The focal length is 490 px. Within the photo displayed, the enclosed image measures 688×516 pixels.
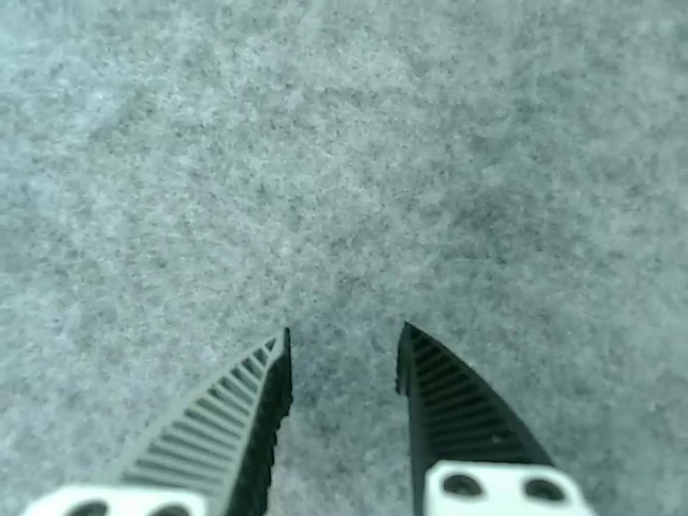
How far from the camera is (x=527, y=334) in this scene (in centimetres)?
15.2

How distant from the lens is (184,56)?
14.4 cm

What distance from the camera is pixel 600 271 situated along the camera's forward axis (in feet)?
0.49

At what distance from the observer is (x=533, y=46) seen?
0.15 m

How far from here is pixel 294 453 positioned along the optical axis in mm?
153

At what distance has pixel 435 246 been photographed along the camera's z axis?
15.0cm

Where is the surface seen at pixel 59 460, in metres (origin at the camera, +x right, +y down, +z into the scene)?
(-0.085, 0.064, 0.153)

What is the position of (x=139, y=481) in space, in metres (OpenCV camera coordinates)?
(-0.032, 0.037, 0.080)

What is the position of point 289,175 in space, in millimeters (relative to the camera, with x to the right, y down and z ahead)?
(-13, -24, 147)

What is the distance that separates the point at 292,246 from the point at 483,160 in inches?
2.49

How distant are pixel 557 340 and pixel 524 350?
11 millimetres

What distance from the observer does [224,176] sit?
14.7 centimetres

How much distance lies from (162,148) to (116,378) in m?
0.07

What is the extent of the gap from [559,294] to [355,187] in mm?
71

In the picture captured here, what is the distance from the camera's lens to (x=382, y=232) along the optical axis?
0.15 metres

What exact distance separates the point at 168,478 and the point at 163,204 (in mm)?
87

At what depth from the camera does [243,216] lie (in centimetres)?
14.8
